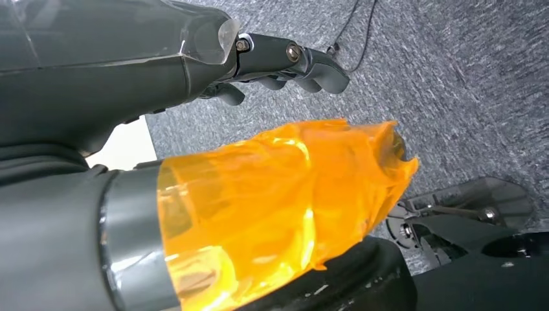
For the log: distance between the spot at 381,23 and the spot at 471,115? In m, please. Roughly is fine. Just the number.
0.24
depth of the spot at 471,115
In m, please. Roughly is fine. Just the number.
0.47
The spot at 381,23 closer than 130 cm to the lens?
yep
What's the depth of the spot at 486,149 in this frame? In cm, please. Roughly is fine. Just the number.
47
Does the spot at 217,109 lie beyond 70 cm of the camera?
yep
